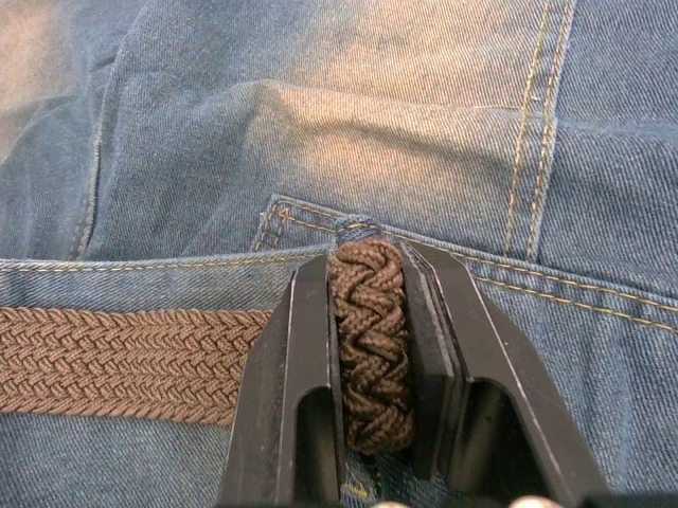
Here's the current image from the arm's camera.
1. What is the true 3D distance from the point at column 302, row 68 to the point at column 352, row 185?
5.6 centimetres or so.
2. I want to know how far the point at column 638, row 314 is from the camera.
Around 8.8 centimetres.
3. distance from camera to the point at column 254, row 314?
10.1 centimetres from the camera.
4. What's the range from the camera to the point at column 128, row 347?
I'd estimate 10.6 centimetres.
